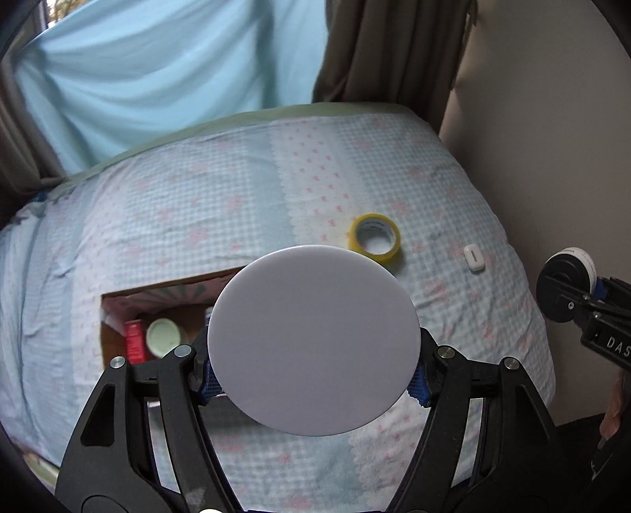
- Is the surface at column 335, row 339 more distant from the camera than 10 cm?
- no
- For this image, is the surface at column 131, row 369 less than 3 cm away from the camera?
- no
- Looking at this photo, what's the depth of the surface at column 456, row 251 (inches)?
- ~17.9 in
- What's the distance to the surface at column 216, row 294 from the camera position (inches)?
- ~14.4 in
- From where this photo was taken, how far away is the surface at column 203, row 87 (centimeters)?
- ~70.5 cm
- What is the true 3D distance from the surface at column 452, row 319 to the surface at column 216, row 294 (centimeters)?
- ~42.4 cm
